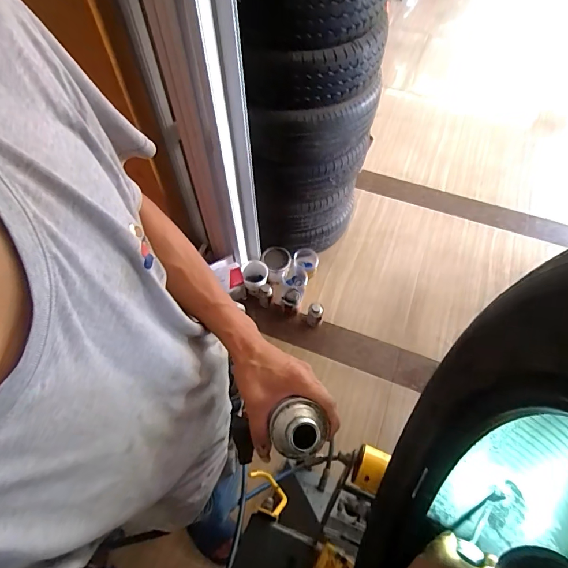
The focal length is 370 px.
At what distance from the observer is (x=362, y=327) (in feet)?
5.278

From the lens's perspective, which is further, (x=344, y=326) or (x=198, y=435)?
(x=344, y=326)

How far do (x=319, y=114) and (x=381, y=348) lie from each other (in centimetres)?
92.4

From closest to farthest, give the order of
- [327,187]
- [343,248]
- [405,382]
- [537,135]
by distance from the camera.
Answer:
[327,187] < [405,382] < [343,248] < [537,135]

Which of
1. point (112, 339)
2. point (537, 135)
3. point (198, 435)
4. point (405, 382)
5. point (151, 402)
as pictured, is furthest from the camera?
point (537, 135)

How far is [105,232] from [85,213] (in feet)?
0.071

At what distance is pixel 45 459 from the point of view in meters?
0.226

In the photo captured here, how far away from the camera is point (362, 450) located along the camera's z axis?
56.6 centimetres

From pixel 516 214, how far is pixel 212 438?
1992 mm

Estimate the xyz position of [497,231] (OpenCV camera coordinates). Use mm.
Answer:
(1055, -261, 1844)

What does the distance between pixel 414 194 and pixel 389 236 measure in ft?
0.980

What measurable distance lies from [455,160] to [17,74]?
7.509ft

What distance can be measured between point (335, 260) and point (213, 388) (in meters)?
1.349

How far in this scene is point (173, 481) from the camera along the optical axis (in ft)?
1.406

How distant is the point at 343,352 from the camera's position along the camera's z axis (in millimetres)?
1535

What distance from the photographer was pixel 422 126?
7.610 ft

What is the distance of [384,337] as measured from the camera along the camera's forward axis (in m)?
1.570

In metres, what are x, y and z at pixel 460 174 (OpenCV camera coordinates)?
(0.988, -0.611, 2.088)

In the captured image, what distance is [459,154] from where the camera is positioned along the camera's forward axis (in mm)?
2145

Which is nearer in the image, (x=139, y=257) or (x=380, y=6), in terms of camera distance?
(x=139, y=257)

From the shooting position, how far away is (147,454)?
36.7 cm

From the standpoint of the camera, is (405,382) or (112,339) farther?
(405,382)

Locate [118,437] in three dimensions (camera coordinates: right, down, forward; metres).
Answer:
(-0.136, 0.126, 0.307)
